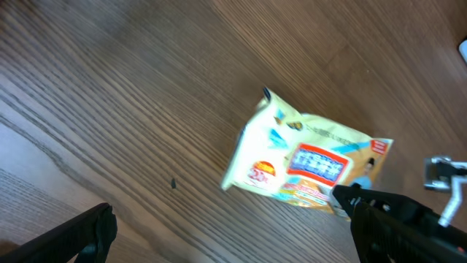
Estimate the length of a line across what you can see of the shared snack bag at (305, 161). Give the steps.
Real size ≈ 12.2 cm
Endpoints: (289, 203), (324, 118)
Size in the image = √((324 − 289)² + (203 − 118)²) = 92 px
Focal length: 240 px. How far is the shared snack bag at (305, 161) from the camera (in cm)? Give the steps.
Distance = focal length × real size / size in the image = 240 × 12.2 / 92 = 31.8 cm
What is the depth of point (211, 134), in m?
0.29
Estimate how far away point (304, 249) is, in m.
0.35
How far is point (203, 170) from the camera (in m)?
0.29
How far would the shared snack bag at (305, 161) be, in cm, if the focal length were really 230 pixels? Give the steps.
Distance = focal length × real size / size in the image = 230 × 12.2 / 92 = 30.5 cm
